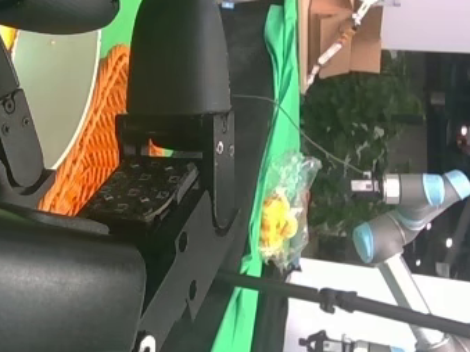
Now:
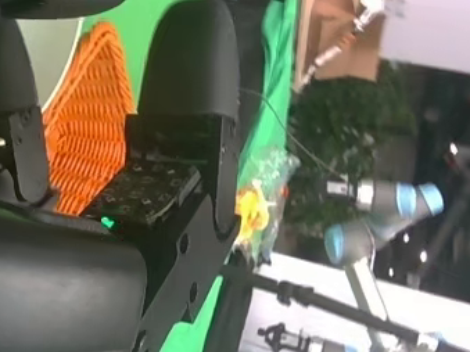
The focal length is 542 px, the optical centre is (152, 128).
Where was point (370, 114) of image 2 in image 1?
[378, 107]
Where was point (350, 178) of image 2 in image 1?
[373, 173]
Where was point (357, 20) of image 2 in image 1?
[355, 14]
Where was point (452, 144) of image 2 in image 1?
[463, 127]
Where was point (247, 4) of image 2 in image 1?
[246, 11]
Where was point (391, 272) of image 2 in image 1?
[418, 263]
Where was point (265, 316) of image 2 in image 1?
[303, 325]
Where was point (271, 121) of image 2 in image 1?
[285, 125]
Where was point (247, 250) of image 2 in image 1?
[279, 260]
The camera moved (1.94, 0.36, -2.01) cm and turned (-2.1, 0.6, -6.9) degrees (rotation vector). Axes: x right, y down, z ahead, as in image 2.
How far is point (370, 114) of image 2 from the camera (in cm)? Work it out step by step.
In image 1: (378, 107)
Lens distortion: small
Without the rotation = (378, 107) rotated by (2.1, -0.6, 6.9) degrees = (374, 114)
Disparity in x = 374 - 370 = 4 px, too small to triangulate
Depth ≈ 429.2 cm
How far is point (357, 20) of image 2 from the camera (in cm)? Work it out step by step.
In image 1: (355, 14)
Lens distortion: small
Without the rotation = (355, 14) rotated by (2.1, -0.6, 6.9) degrees = (364, 19)
Disparity in x = 364 - 357 = 7 px, too small to triangulate
Depth ≈ 225.3 cm
